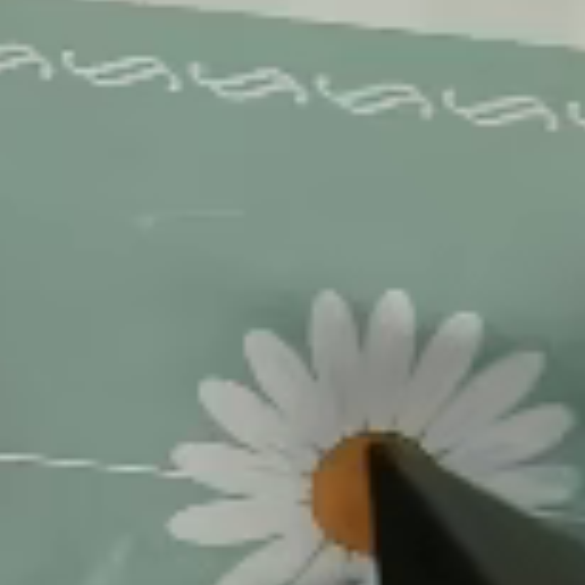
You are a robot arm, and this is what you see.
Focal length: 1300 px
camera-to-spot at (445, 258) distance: 38.4 cm
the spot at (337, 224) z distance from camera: 37.8 cm
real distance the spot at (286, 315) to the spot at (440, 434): 5.8 cm
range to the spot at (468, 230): 38.4 cm
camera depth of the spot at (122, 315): 37.5 cm
